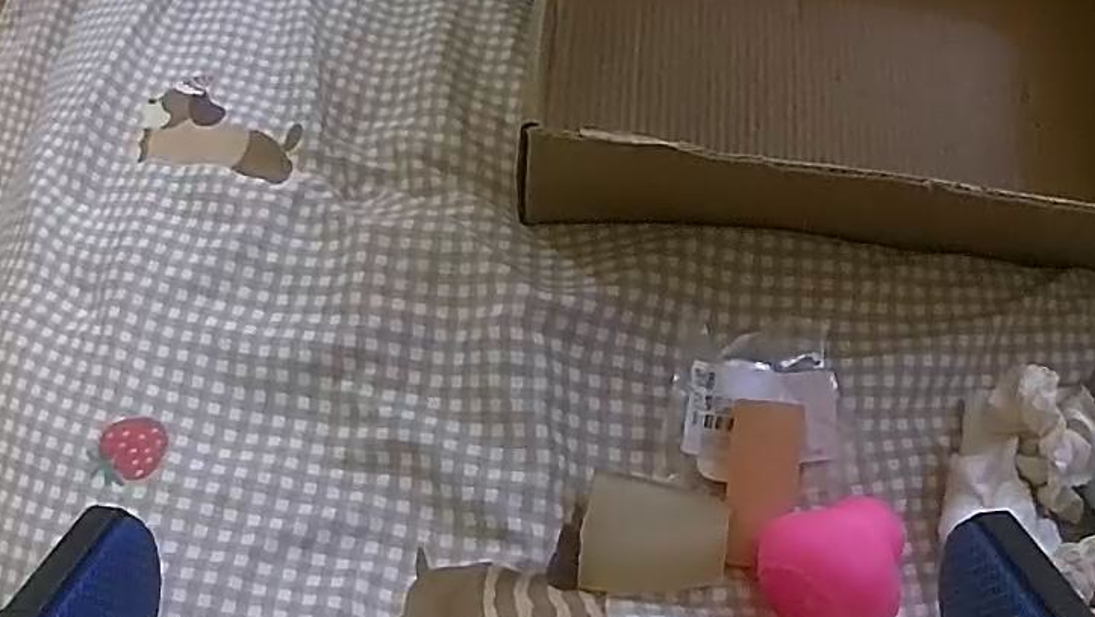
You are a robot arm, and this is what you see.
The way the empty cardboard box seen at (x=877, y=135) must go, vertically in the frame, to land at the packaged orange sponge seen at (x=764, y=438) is down.
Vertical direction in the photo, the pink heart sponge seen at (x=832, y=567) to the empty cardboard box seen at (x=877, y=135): up.
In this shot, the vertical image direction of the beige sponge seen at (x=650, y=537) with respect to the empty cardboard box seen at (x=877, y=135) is down.
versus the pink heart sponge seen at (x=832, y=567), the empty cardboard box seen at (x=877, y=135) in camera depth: farther
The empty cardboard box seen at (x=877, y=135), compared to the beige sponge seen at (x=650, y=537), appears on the right side in the image.
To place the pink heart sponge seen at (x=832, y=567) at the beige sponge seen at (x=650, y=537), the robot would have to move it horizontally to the left in the image.
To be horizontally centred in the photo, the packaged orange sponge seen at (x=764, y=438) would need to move left.
